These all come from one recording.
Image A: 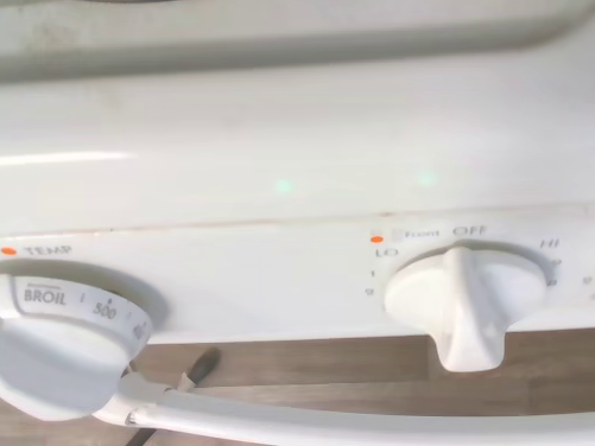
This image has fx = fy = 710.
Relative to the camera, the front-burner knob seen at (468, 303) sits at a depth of 197 mm.
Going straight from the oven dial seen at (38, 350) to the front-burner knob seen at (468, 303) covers 125 mm.
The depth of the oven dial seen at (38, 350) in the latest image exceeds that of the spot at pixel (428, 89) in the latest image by 45 mm.
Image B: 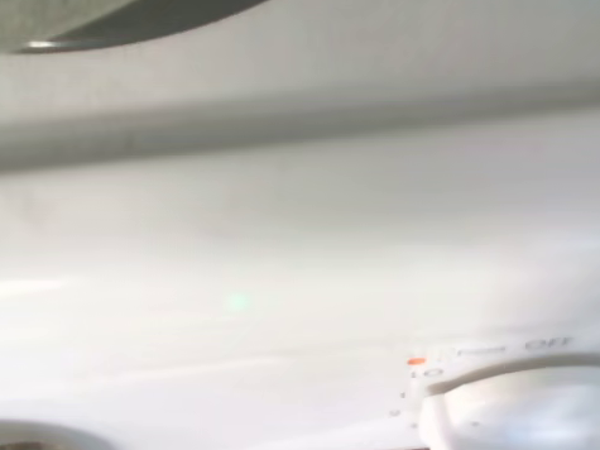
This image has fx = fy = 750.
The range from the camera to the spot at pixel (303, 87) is 132 mm.
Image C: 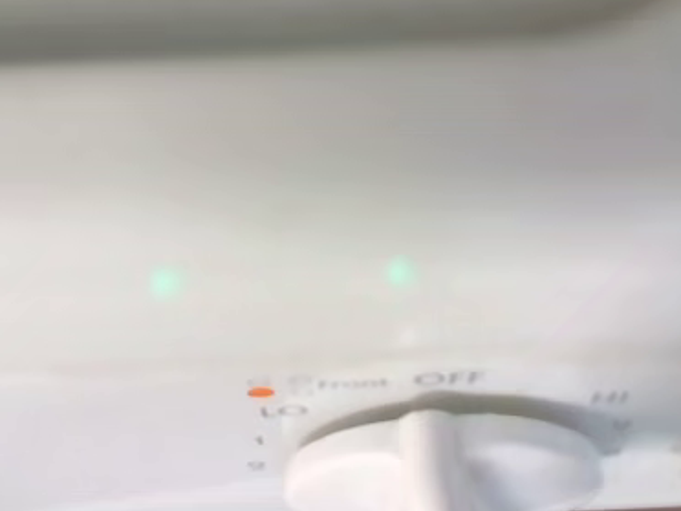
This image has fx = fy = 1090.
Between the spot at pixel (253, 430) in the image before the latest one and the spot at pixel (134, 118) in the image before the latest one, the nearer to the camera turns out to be the spot at pixel (134, 118) in the image before the latest one.
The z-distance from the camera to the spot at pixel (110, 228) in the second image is 120 mm.
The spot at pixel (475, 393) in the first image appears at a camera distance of 1069 mm.
